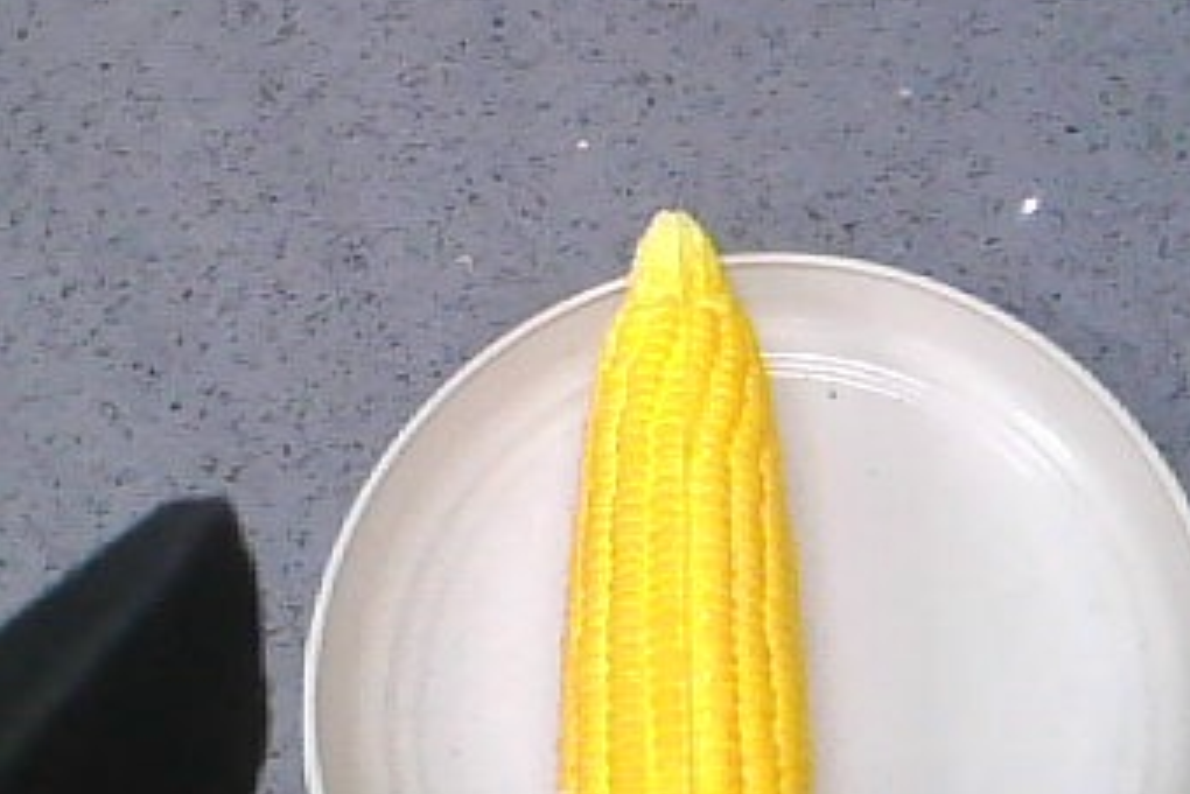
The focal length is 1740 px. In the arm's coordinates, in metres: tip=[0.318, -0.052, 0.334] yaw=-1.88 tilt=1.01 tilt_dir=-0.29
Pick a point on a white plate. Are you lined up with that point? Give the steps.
White plate: pixel (1013, 582)
Where the gripper would land if lowered straight down: below the picture
Gap right in the picture ≈ 0.051 m
Gap up in the picture ≈ 0.110 m
Picture right, in the arm's axes = (cos(yaw), sin(yaw)) = (cos(-1.88), sin(-1.88)) = (-0.304, -0.953)
Picture up, in the arm's axes = (-sin(yaw), cos(yaw)) = (0.953, -0.304)
Move = gap right × picture right + gap up × picture up = 0.051 × (-0.304, -0.953) + 0.110 × (0.953, -0.304) = (0.089, -0.082) m
Goal = tip + move = (0.318, -0.052) + (0.089, -0.082) = (0.407, -0.134) m
Length of the move = √(0.089² + (-0.082)²) = 0.121 m
Lined up (within 0.02 m)? 0.121 ≥ 0.02, so no
